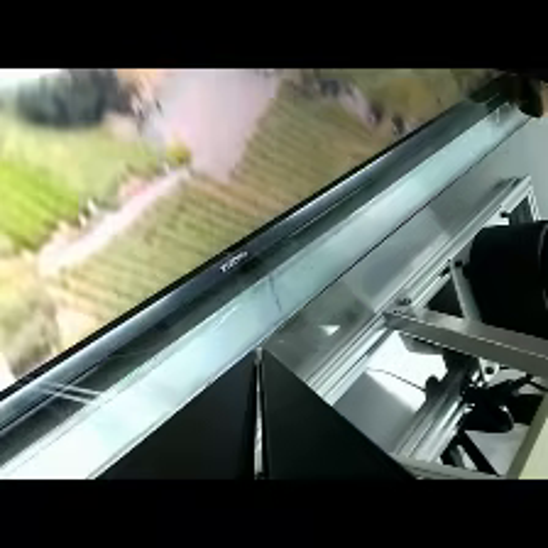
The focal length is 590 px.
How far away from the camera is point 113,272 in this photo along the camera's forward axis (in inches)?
14.16

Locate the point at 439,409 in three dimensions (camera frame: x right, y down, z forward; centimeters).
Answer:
(18.5, 12.7, 59.1)

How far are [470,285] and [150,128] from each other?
0.397 meters

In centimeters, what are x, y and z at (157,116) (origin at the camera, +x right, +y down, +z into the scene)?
(-6.4, -11.0, 38.6)

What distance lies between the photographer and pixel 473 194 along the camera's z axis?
68.3 centimetres

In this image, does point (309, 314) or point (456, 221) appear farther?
point (456, 221)

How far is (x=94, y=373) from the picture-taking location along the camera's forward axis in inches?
13.66

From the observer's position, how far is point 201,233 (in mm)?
409

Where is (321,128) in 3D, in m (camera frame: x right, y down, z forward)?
(0.057, -0.134, 0.506)

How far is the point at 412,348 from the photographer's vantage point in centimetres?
56.2

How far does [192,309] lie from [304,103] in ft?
0.683

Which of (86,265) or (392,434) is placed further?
(392,434)

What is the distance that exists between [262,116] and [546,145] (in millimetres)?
561

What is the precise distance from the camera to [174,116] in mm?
395

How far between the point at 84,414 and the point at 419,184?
1.339 feet

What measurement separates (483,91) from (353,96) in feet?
0.889

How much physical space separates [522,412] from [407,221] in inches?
10.67

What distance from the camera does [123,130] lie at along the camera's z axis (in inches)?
14.46

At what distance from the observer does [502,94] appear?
75.3 cm

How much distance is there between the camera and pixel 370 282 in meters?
0.528

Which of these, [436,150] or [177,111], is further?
[436,150]
